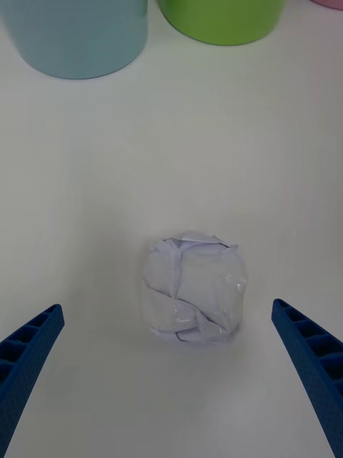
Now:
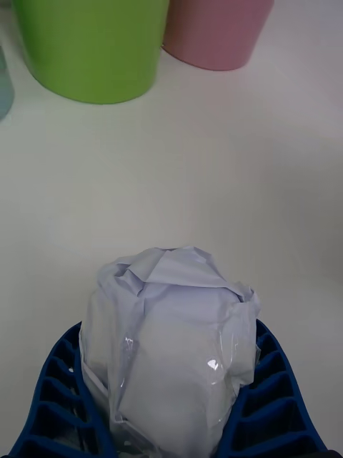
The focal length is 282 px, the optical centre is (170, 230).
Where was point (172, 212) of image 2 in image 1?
[278, 153]
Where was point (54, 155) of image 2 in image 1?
[178, 92]
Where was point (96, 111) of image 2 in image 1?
[217, 53]
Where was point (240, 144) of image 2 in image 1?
out of view
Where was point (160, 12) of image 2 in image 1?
out of view
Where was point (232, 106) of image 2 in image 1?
out of view
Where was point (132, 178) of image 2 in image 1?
[244, 118]
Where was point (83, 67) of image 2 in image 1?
[214, 7]
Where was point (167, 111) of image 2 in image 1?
[285, 57]
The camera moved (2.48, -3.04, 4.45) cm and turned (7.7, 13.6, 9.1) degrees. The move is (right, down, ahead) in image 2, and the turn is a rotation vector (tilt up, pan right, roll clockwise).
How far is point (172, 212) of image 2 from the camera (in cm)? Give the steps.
Same point in image 1: (278, 153)
Lens distortion: small
Corrected for the turn = (278, 153) rotated by (-7.7, -13.6, -9.1) degrees = (195, 186)
Disparity in y = 186 - 212 = -26 px
Pixels from centre = 186 - 230 = -44 px
Depth = (focal length × move down - pixels from centre × move ahead) / disparity = (282 × (-3.04) - (-44) × 4.45) / (-26) = (-857.28 - (-195.8)) / (-26) = -661.48 / (-26) = 25.4 cm
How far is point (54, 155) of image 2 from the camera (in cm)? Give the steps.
Same point in image 1: (178, 92)
Lens distortion: small
Corrected for the turn = (178, 92) rotated by (-7.7, -13.6, -9.1) degrees = (93, 139)
Disparity in x = 93 - 54 = 39 px
Pixels from centre = 93 - 170 = -77 px
Depth = (focal length × move right - pixels from centre × move ahead) / disparity = (282 × 2.48 - (-77) × 4.45) / 39 = (699.36 - (-342.65)) / 39 = 1042.01 / 39 = 26.7 cm
